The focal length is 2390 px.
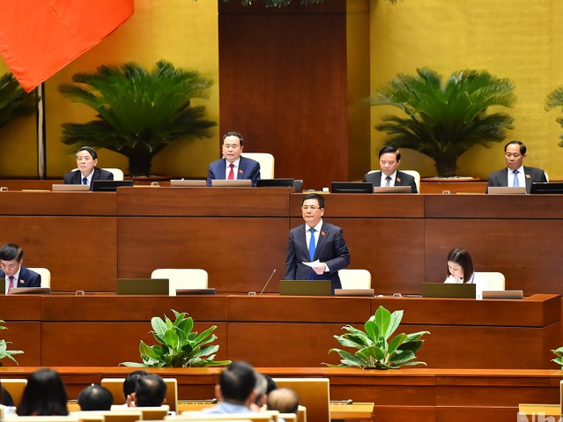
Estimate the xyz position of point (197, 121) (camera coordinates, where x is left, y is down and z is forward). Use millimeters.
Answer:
(975, -1047, 27829)

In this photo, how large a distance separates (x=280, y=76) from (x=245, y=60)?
0.47m

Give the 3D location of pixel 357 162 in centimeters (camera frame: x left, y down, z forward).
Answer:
(-85, -54, 2676)

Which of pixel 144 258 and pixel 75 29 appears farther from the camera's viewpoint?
pixel 75 29

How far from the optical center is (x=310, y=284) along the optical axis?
709 inches

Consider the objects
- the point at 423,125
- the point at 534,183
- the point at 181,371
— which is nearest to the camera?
the point at 181,371

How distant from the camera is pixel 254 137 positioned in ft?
84.8

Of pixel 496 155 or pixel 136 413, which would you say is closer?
pixel 136 413

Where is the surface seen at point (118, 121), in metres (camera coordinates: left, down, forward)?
(1.85, -1.02, 27.18)

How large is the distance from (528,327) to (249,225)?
13.6ft

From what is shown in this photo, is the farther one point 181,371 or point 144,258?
point 144,258

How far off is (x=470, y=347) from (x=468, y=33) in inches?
408

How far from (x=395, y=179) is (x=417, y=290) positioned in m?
1.52

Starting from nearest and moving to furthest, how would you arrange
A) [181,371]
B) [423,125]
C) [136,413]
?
1. [136,413]
2. [181,371]
3. [423,125]

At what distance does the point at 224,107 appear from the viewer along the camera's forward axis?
85.2 ft

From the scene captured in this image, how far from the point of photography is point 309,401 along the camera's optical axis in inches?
523

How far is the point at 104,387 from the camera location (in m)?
13.2

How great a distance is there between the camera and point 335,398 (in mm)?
15501

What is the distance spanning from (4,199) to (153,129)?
5770mm

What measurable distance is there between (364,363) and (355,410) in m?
1.52

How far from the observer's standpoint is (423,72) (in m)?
26.5

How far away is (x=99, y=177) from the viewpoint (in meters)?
22.4

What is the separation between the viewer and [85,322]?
18.4 meters
